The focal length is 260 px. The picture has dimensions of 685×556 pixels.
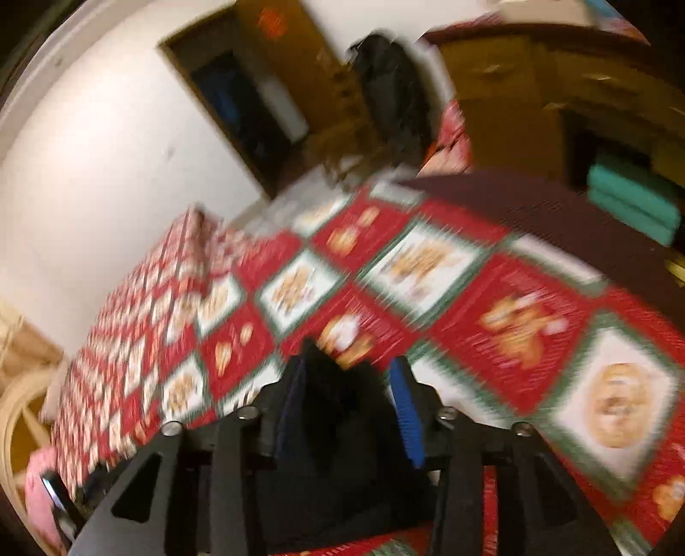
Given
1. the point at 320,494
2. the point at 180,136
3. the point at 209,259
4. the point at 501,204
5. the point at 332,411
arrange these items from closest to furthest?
the point at 320,494 < the point at 332,411 < the point at 501,204 < the point at 209,259 < the point at 180,136

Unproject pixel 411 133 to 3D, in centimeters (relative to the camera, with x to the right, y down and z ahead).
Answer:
(36.7, -88.5, 120.5)

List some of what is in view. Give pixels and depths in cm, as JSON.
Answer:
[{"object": "pants", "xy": [326, 398], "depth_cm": 13.8}]

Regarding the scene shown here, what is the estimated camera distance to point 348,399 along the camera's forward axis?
14.5cm

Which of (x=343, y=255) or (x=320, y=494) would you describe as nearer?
(x=320, y=494)

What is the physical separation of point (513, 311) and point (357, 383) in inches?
4.34

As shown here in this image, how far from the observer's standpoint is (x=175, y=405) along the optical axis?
234mm

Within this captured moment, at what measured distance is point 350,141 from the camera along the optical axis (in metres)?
1.594

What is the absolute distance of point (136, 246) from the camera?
5.662 ft

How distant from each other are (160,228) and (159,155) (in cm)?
64.1

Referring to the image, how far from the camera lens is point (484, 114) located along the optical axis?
48.7cm

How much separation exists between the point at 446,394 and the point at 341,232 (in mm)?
205

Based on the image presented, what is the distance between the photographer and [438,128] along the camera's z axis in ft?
3.932

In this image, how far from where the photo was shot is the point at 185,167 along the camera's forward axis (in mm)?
1720

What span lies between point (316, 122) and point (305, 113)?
7.52 inches

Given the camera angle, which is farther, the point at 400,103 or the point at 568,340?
the point at 400,103

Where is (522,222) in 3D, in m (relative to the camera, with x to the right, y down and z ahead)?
(0.148, -0.061, 0.175)

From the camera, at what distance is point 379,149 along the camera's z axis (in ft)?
4.999
